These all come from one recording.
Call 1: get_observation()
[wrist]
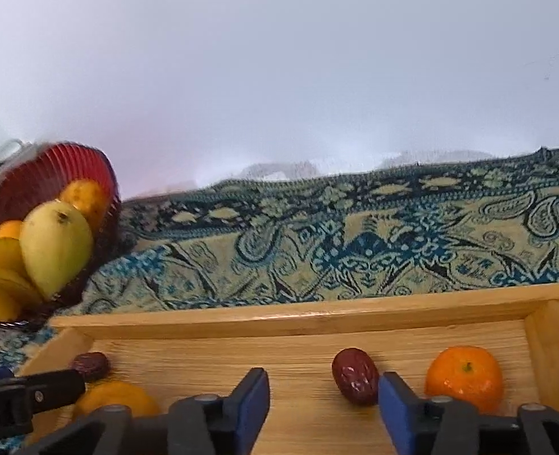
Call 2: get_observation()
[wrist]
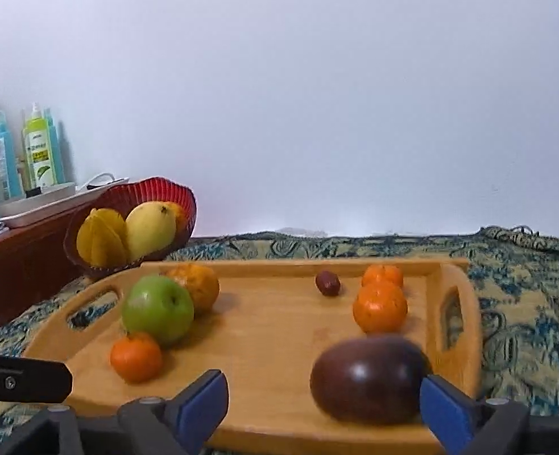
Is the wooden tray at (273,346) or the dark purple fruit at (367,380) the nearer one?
the dark purple fruit
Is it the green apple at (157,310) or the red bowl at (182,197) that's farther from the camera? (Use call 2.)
the red bowl
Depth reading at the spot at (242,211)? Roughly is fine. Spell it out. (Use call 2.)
eighty centimetres
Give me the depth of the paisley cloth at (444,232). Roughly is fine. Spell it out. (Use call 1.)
thirty-one centimetres
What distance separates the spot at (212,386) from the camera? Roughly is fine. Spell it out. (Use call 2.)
eleven centimetres
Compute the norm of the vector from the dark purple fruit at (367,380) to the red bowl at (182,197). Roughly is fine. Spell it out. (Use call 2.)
fifty-three centimetres
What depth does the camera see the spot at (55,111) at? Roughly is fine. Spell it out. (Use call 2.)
ninety centimetres
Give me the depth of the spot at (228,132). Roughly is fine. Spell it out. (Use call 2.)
seventy-seven centimetres
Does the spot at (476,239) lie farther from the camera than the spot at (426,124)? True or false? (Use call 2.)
false
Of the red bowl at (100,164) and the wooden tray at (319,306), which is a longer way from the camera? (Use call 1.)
the red bowl
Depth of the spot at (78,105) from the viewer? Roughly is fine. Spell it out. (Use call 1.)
fifty-five centimetres
